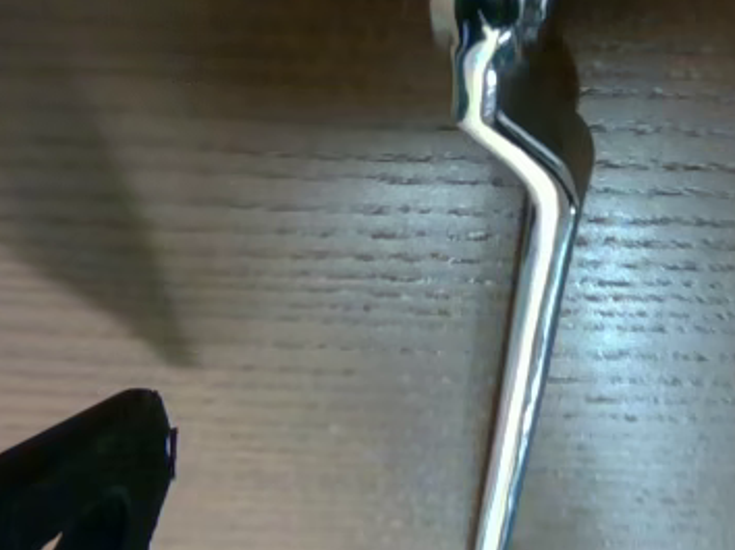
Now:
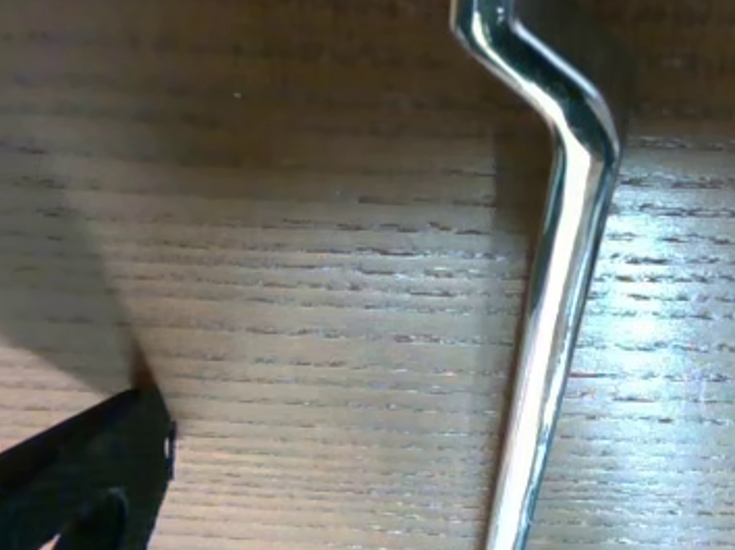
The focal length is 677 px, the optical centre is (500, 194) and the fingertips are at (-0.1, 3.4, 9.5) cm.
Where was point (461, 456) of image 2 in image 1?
[456, 453]
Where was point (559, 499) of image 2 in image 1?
[541, 490]
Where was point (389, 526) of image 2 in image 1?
[391, 517]
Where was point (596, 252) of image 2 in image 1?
[568, 278]
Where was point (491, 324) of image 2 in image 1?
[481, 338]
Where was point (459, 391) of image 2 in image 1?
[454, 395]
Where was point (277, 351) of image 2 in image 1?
[298, 363]
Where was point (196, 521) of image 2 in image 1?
[216, 514]
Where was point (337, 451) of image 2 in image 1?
[347, 449]
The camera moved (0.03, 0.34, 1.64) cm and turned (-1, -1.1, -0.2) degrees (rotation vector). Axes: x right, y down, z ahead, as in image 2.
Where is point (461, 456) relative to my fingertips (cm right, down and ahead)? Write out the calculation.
In image 1: (456, 453)
Lens distortion: small
Corrected for the turn = (456, 453) rotated by (1, 1.1, 0.2) degrees = (468, 439)
Shift in y = 439 - 456 = -17 px
Pixels from centre = 439 - 194 = 245 px
Depth = (focal length * move down - pixels from centre * move ahead) / shift = (677 * 0.34 - 245 * 1.64) / (-17) = (230.18 - 401.8) / (-17) = -171.62 / (-17) = 10.1 cm
Right of the camera = (x - centre x) * depth / focal length = (461 - 500) * 10.1 / 677 = -0.6 cm
Down from the camera = (y - centre y) * depth / focal length = (456 - 194) * 10.1 / 677 = 3.9 cm
From the fingertips = (right, down, depth) - fingertips = (-0.6, 3.9, 10.1) - (-0.1, 3.4, 9.5) = (-0.5, 0.5, 0.6) cm
Between the fingers? yes
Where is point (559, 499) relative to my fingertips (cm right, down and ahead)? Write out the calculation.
In image 1: (541, 490)
Lens distortion: small
Corrected for the turn = (541, 490) rotated by (1, 1.1, 0.2) degrees = (553, 477)
Shift in y = 477 - 499 = -22 px
Pixels from centre = 477 - 194 = 283 px
Depth = (focal length * move down - pixels from centre * move ahead) / shift = (677 * 0.34 - 283 * 1.64) / (-22) = (230.18 - 464.12) / (-22) = -233.94 / (-22) = 10.6 cm
Right of the camera = (x - centre x) * depth / focal length = (559 - 500) * 10.6 / 677 = 0.9 cm
Down from the camera = (y - centre y) * depth / focal length = (499 - 194) * 10.6 / 677 = 4.8 cm
From the fingertips = (right, down, depth) - fingertips = (0.9, 4.8, 10.6) - (-0.1, 3.4, 9.5) = (1.0, 1.4, 1.1) cm
Between the fingers? maybe
